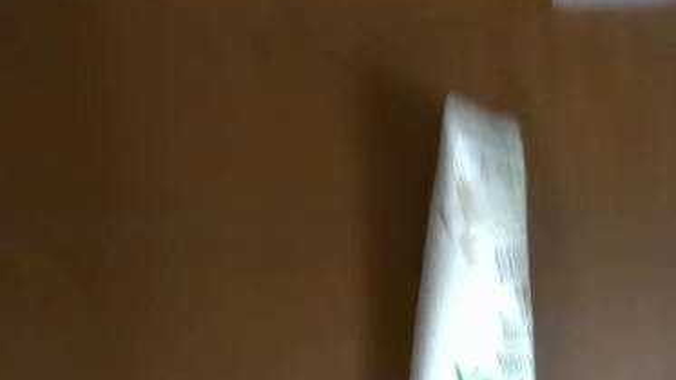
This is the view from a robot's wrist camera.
Query: What's the range from the camera to the surface at 397,145?
Result: It's about 12.4 in away.
Query: Estimate the camera's range to the surface at 662,266.
Result: Approximately 12.4 in.
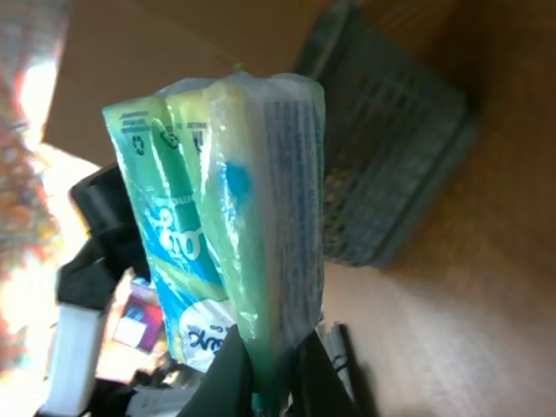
Query: What's the range from the camera to the surface at 101,271?
Result: It's about 16.4 in away.
Query: Estimate the camera's range to the surface at 83,270.
Result: Approximately 16.4 in.
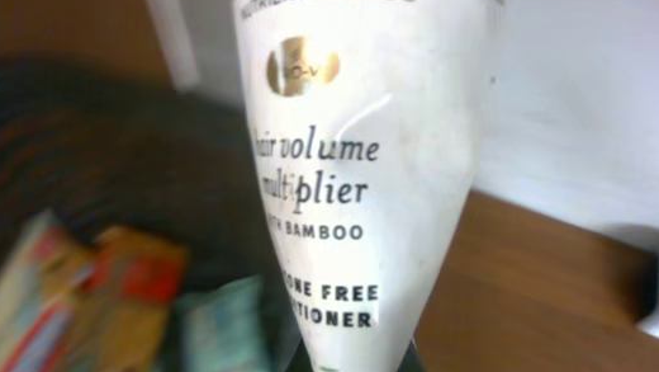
Query: What's the range from the camera to the surface at 483,208?
Result: It's about 24.9 in away.
Query: Estimate the camera's range to the surface at 243,255.
Result: Approximately 19.9 in.
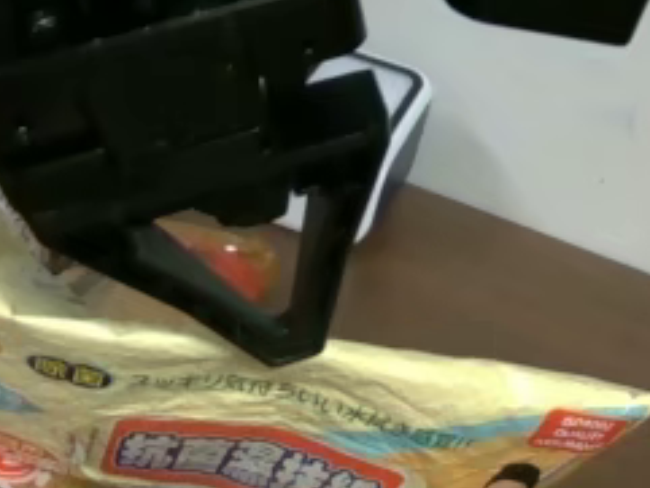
Query: What's the range from the camera to the surface at 289,76?
Result: It's about 5.9 in away.
Query: Estimate the camera's range to the surface at 303,9.
Result: Approximately 5.6 in.
